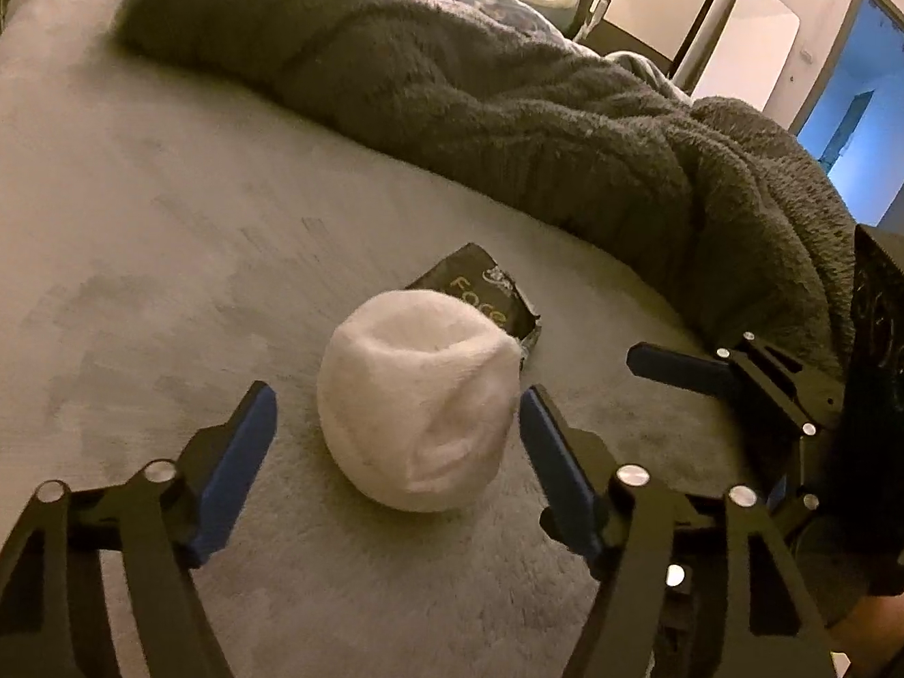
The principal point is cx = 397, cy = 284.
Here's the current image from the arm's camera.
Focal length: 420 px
Give three numbers, x, y, z, in cm: the position of the white crumpled wad relative to the camera, with axes x right, y down, z forward.
(0.6, 3.1, 10.5)
